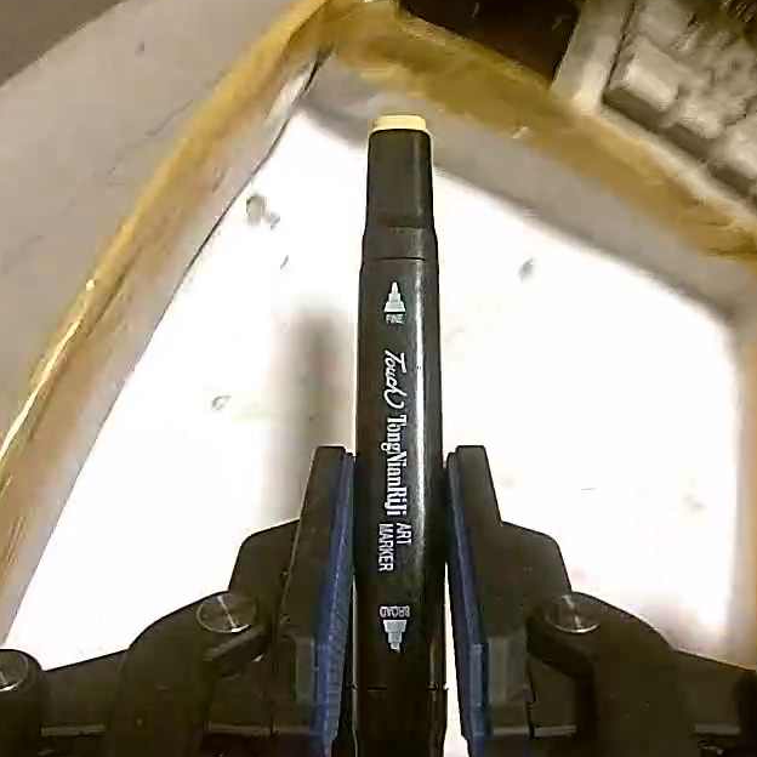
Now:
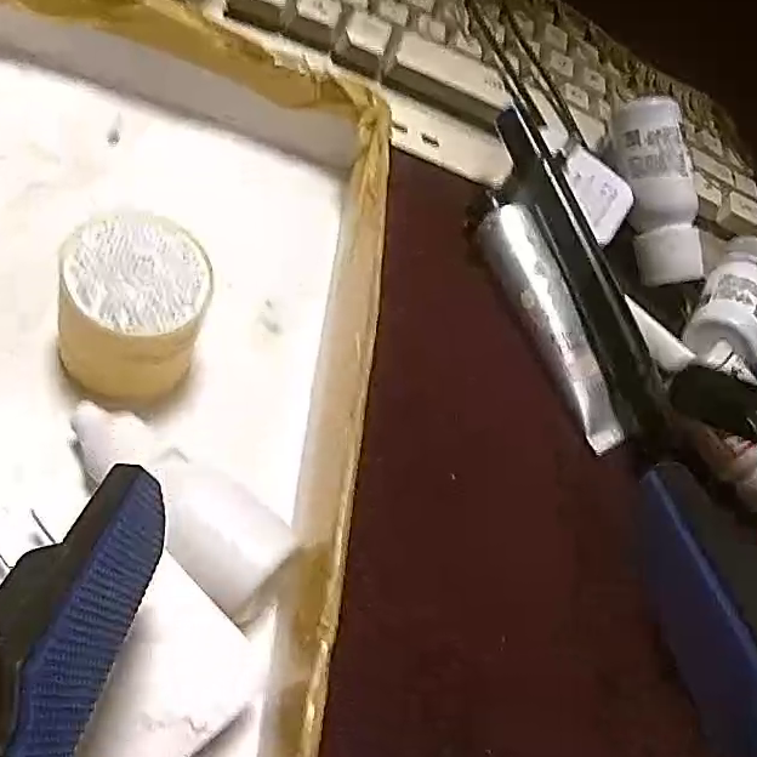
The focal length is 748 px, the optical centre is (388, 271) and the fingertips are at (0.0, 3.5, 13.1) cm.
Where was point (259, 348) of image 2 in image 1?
[686, 527]
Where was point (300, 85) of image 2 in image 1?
[722, 234]
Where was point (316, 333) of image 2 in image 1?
[730, 511]
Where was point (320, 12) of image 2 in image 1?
[704, 121]
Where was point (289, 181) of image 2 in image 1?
[689, 326]
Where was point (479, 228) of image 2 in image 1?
out of view
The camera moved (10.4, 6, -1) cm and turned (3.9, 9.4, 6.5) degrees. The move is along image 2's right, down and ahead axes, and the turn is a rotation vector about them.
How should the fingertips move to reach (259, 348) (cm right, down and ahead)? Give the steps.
In image 1: (686, 527)
Lens distortion: too large to triangulate
Estimated depth ≈ 22.0 cm
Right of the camera = (x - centre x) · depth / focal length = (259 - 388) · 22.0 / 748 = -3.8 cm
Down from the camera = (y - centre y) · depth / focal length = (348 - 271) · 22.0 / 748 = 2.3 cm
From the fingertips = (right, down, depth) - fingertips = (-3.8, 2.3, 22.0) - (0.0, 3.5, 13.1) = (-3.8, -1.2, 8.9) cm
Would closing now pinch that exact spot? no
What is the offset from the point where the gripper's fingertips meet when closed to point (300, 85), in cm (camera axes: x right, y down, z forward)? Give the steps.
In image 1: (722, 234)
Lens distortion: too large to triangulate
Estimated depth ≈ 26.4 cm
Right of the camera ≈ -3.2 cm
Down from the camera ≈ -6.7 cm
From the fingertips = (right, down, depth) - fingertips = (-3.2, -6.7, 26.4) - (0.0, 3.5, 13.1) = (-3.2, -10.2, 13.3) cm
Would closing now pinch that exact spot? no
